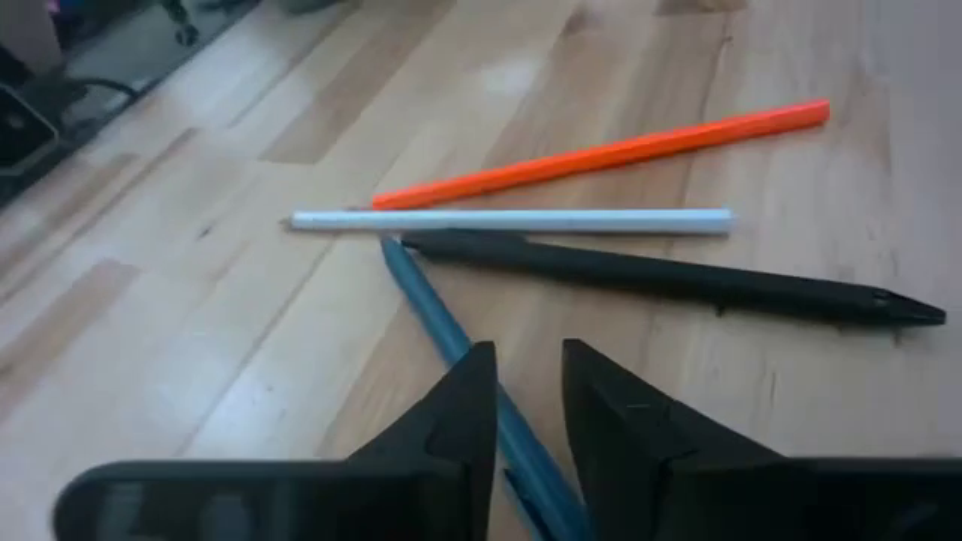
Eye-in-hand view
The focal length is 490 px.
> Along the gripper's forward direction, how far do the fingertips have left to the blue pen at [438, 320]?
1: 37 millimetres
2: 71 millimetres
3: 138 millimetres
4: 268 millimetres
1
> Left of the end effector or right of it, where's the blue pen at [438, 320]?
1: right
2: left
2
